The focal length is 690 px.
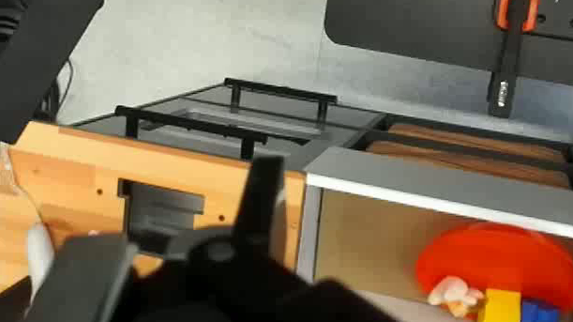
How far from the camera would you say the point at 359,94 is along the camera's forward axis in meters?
1.40

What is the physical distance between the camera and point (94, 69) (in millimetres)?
1596

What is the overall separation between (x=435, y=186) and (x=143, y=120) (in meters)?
0.43

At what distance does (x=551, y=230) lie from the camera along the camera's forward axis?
28.83 inches

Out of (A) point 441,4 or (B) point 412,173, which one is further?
(B) point 412,173

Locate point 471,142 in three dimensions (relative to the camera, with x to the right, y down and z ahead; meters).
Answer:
(0.335, -0.033, 1.221)

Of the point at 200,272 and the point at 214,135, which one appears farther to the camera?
the point at 214,135

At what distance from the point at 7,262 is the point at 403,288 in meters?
0.52

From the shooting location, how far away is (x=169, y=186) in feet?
2.81

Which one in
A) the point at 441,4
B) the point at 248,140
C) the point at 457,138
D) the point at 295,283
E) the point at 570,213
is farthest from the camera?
the point at 457,138

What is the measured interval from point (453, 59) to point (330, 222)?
35.6 cm

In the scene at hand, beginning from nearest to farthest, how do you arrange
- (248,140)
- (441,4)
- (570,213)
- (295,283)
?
(295,283), (441,4), (570,213), (248,140)

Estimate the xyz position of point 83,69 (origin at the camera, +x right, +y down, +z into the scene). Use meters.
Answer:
(-0.454, -0.209, 1.605)

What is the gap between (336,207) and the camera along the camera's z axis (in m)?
0.87

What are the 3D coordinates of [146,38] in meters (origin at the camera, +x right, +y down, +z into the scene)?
(-0.303, -0.271, 1.534)

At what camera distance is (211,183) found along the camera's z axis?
0.84m

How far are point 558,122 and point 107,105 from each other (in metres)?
0.98

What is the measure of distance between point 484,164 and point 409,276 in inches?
10.22

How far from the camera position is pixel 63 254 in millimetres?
117

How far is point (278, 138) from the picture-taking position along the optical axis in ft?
3.38

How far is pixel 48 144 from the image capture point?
90.5 centimetres

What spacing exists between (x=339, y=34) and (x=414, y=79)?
2.556ft

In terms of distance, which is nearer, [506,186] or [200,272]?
[200,272]
